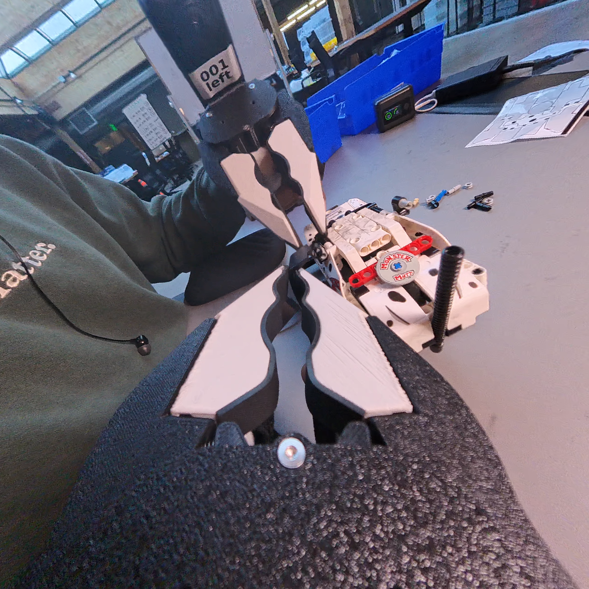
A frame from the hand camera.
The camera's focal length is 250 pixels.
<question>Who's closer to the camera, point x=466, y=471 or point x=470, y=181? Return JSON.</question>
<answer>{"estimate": "point x=466, y=471"}</answer>
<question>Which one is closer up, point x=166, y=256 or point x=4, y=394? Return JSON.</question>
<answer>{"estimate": "point x=4, y=394"}</answer>
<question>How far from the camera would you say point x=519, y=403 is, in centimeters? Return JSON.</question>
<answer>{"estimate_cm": 14.2}</answer>
